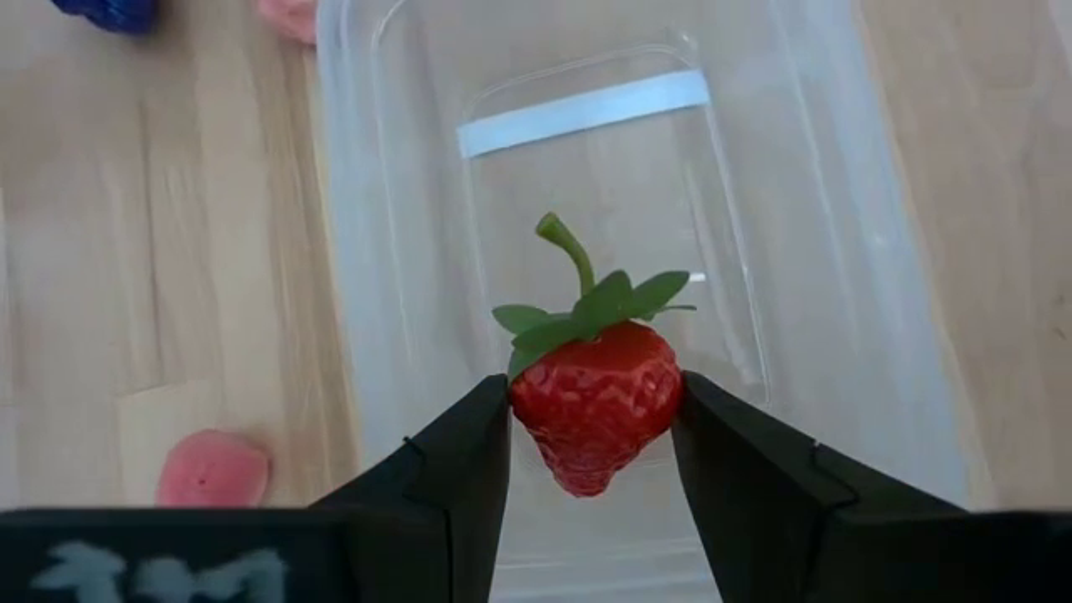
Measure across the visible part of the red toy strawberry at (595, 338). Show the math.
True size ≈ 3.8 cm
Edge pixels: (544, 455), (624, 273)
Apparent size = √((624 - 544)² + (455 - 273)²) = 199 px
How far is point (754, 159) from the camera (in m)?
0.167
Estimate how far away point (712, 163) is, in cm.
16.8
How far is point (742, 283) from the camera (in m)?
0.163
